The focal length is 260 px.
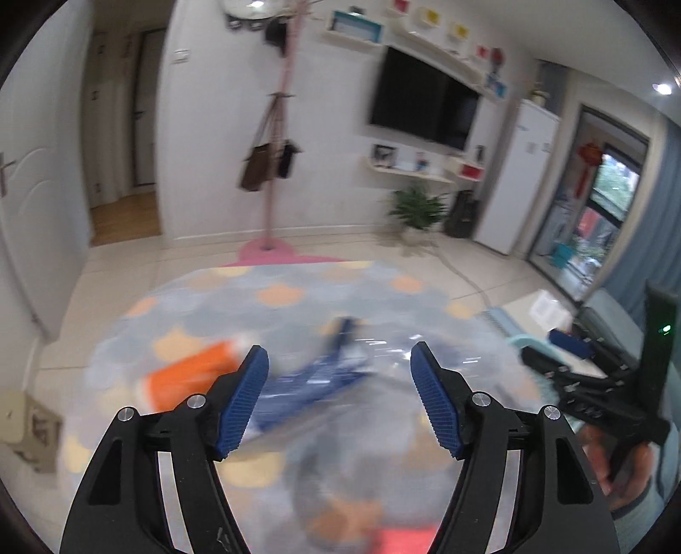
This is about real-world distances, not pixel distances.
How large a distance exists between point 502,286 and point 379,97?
182.6 cm

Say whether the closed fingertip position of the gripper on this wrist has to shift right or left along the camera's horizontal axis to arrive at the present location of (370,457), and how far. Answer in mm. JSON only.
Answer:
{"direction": "right", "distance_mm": 27}

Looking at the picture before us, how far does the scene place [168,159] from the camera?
1189 mm

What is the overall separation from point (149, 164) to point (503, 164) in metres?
3.840

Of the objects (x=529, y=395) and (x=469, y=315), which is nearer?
(x=529, y=395)

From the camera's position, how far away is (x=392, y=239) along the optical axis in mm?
2180

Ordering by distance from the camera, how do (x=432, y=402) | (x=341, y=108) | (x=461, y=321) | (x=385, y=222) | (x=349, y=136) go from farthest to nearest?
1. (x=385, y=222)
2. (x=349, y=136)
3. (x=341, y=108)
4. (x=461, y=321)
5. (x=432, y=402)

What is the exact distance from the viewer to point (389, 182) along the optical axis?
6.435 feet

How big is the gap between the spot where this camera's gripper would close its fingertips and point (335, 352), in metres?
0.093

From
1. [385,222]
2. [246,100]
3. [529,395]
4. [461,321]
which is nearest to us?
[529,395]

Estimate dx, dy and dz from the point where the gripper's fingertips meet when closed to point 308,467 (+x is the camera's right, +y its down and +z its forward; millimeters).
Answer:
(-27, 121, 51)

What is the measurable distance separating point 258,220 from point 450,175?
5.774 ft

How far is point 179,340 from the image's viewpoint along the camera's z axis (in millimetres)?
246

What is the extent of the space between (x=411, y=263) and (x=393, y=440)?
5.960ft

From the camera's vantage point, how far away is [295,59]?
1116mm

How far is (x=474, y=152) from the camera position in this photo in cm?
210.2

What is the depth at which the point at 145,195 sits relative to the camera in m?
2.175

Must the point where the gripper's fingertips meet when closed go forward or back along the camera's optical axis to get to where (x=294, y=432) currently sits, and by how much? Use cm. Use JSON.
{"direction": "forward", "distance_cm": 7.5}

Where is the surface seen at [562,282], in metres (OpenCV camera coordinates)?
(2.816, -0.009, 2.434)

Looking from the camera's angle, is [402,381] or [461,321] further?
[461,321]

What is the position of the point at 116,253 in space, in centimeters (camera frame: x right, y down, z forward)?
(-165.1, -21.9, 139.9)

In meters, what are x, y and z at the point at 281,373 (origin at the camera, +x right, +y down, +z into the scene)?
(-0.059, 0.091, 0.250)

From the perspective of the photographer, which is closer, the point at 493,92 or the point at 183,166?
the point at 183,166

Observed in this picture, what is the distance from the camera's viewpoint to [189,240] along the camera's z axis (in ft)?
5.163

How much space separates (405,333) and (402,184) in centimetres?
195.9

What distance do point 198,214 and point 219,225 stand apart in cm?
17.6

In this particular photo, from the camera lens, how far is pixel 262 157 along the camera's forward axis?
1.183m
